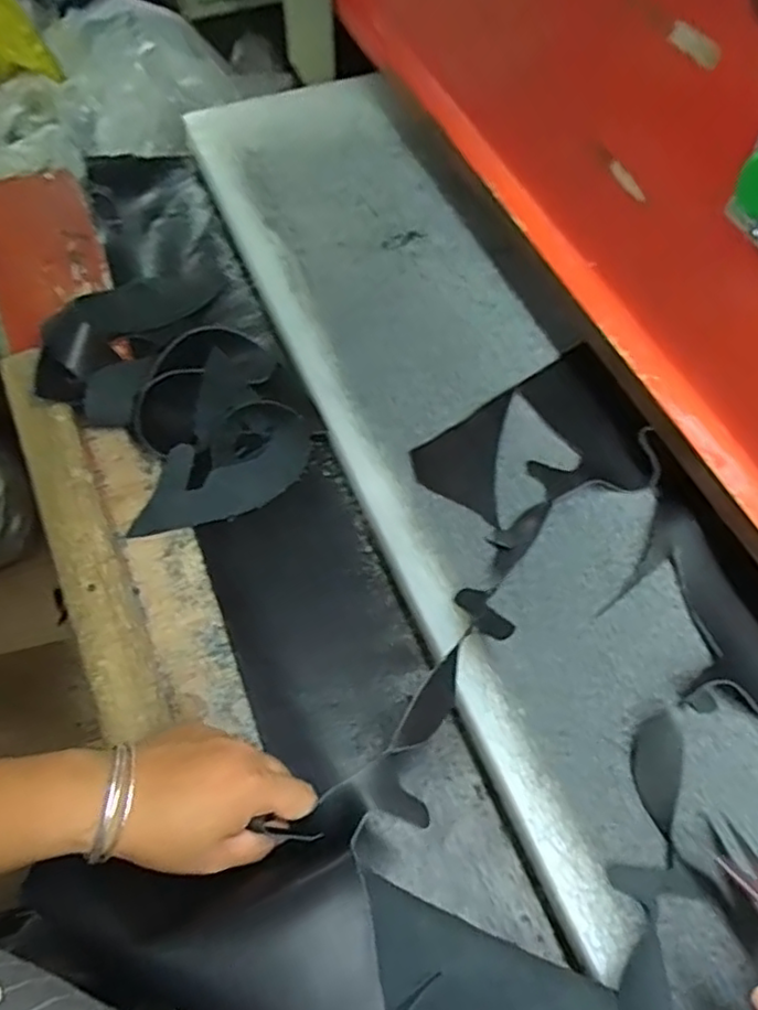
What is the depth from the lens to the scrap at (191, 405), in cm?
61.5
